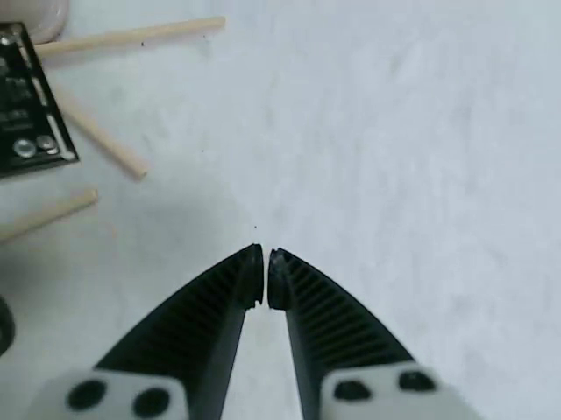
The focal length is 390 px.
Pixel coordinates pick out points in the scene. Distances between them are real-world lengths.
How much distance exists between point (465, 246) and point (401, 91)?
0.265 feet

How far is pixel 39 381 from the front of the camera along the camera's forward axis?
18.0 centimetres

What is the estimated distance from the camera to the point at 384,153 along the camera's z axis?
0.191 metres

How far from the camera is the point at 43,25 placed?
182 mm

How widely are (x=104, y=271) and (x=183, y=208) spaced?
0.046m

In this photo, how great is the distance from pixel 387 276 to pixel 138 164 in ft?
0.422

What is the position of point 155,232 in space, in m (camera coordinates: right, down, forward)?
(-0.063, 0.010, 0.187)

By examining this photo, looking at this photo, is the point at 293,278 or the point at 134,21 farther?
the point at 134,21

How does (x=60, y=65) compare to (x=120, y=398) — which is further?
(x=60, y=65)

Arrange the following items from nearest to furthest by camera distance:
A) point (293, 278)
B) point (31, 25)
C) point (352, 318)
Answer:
point (352, 318) < point (293, 278) < point (31, 25)

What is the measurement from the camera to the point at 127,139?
0.189 metres

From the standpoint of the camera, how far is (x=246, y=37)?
0.194 m

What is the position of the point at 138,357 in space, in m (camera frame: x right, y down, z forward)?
(-0.033, 0.032, 0.086)

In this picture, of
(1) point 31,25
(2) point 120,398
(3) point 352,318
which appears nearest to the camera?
(2) point 120,398

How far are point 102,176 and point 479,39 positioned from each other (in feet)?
0.638

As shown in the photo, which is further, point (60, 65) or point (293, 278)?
point (60, 65)

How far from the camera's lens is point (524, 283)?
18.8cm

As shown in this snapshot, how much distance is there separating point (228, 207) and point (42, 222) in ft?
0.284

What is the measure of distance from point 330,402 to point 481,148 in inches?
6.29

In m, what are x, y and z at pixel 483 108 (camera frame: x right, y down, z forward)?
(0.094, -0.049, 0.193)

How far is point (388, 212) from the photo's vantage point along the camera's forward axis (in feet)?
0.620

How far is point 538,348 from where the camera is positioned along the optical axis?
18.5 cm

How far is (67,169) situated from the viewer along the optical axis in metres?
0.188
